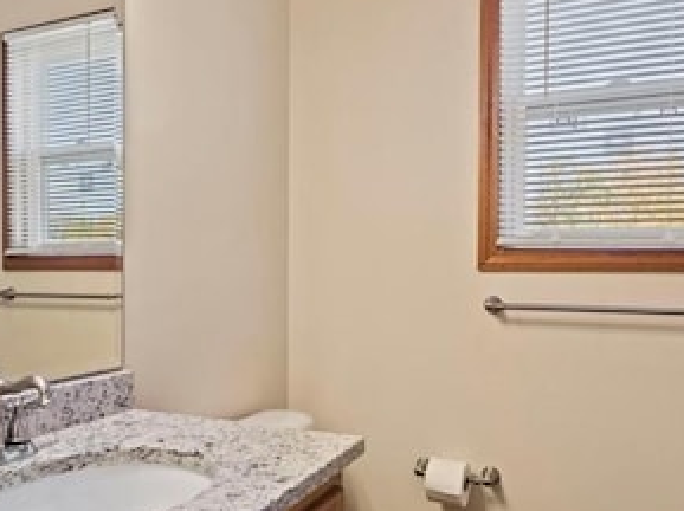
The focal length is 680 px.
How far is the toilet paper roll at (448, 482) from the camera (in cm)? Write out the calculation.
Edges: (446, 457), (446, 504)
Actual size ≈ 13.2 cm
Size in the image = 504 - 457 = 47 px
Depth = focal length × actual size / size in the image = 680 × 13.2 / 47 = 191.0 cm
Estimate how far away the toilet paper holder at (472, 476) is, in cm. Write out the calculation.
Edges: (413, 466), (501, 479)
Actual size ≈ 25.0 cm
Size in the image = √((501 - 413)² + (479 - 466)²) = 89 px
Depth = focal length × actual size / size in the image = 680 × 25.0 / 89 = 191.0 cm
